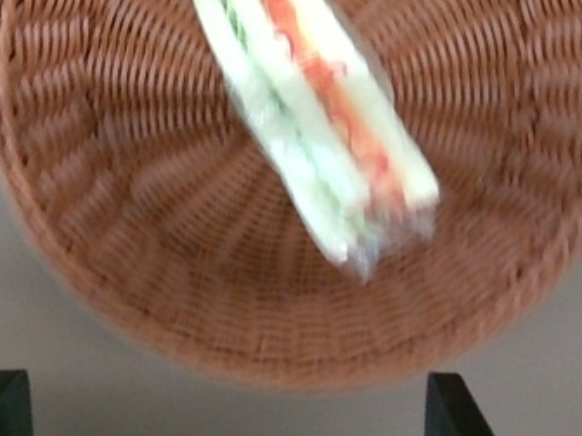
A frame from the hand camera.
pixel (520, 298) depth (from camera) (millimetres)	328
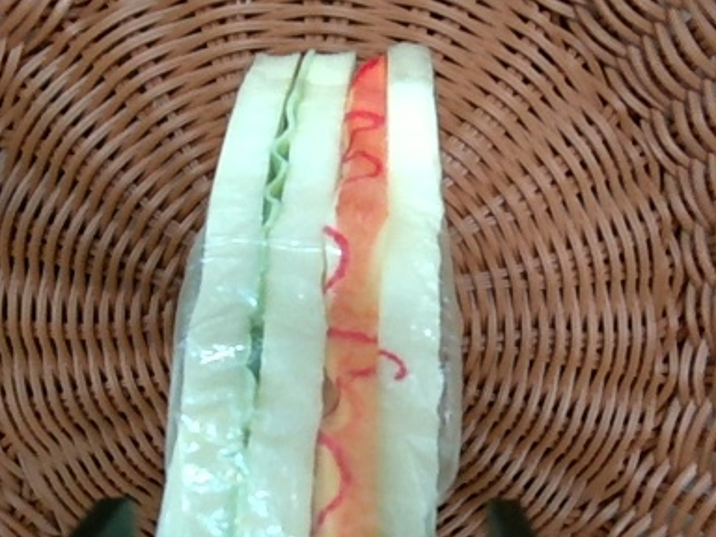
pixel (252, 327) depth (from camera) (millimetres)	135
